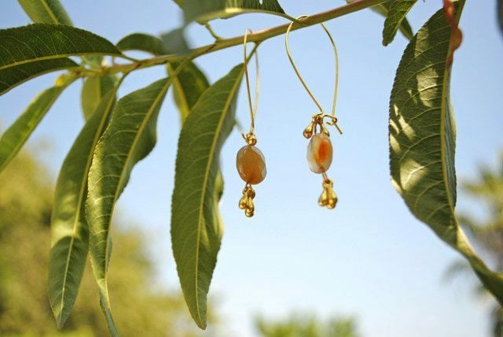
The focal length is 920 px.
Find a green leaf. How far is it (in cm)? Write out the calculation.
Location: (202, 190)
Endpoints: (197, 324), (235, 67)
Span in the image = sqrt((235 - 197)**2 + (324 - 67)**2) = 260 px
Actual span ~ 9.5 cm
Distance from the camera = focal length * actual span / span in the image = 920 * 9.5 / 260 = 33.6 cm
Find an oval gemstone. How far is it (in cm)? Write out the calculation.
Location: (319, 153)
Endpoints: (318, 172), (321, 133)
Span in the image = sqrt((321 - 318)**2 + (172 - 133)**2) = 39 px
Actual span ~ 1.3 cm
Distance from the camera = focal length * actual span / span in the image = 920 * 1.3 / 39 = 30.7 cm
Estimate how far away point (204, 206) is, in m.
0.34
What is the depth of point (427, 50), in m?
0.29
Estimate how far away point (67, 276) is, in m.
0.34
